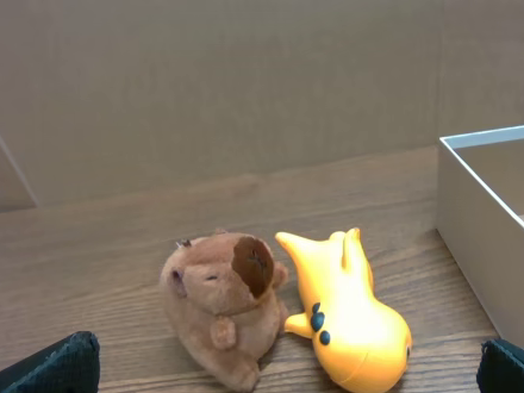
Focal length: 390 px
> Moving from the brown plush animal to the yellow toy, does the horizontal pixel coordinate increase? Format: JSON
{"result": "yes"}
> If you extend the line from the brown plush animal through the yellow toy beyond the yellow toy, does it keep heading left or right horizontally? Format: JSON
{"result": "right"}
